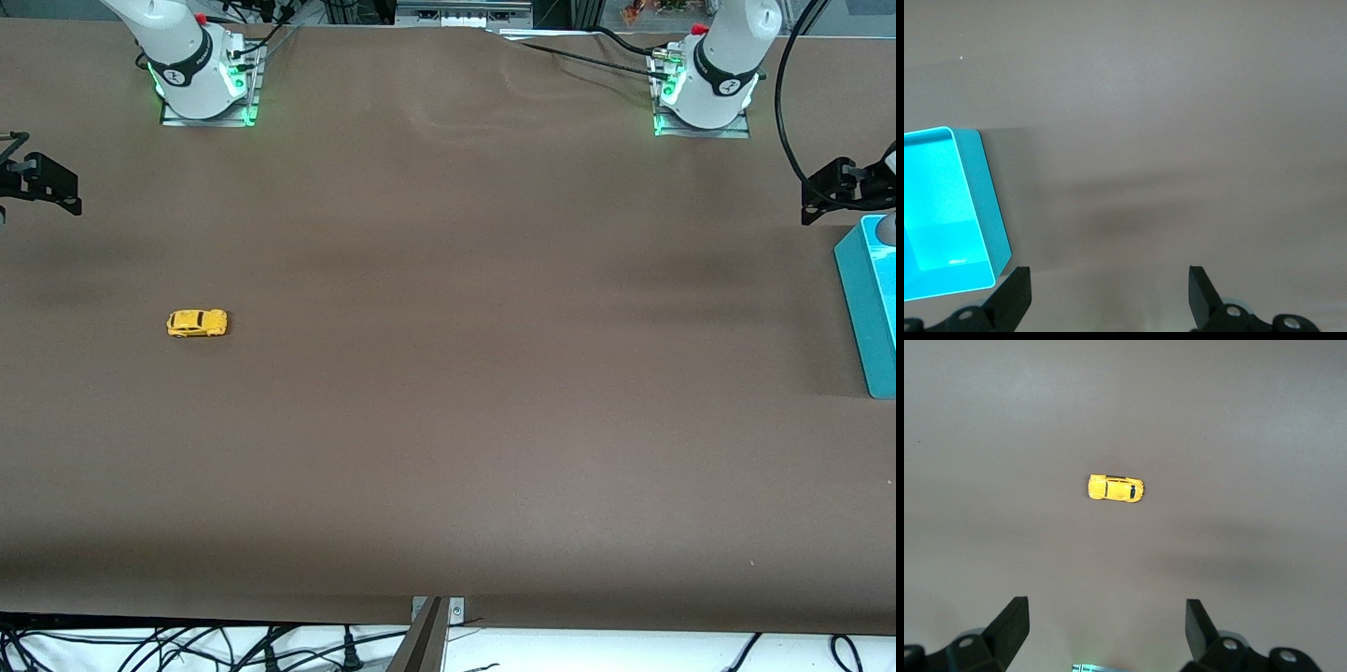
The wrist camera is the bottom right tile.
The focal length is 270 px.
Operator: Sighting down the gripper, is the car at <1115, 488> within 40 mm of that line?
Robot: no
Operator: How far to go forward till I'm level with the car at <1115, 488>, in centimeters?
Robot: 34.2 cm
